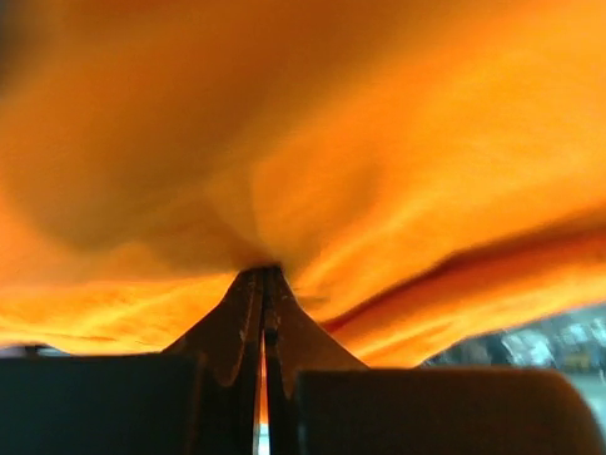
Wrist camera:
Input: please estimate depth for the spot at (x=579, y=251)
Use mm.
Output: Estimated at 156 millimetres.
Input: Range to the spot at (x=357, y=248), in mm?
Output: Around 147 millimetres.
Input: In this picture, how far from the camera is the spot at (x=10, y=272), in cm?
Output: Estimated at 15 centimetres.
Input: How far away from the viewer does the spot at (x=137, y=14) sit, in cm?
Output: 9 centimetres.
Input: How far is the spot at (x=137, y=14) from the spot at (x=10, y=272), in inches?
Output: It's about 4 inches.
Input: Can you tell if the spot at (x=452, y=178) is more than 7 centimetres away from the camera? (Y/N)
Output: Y
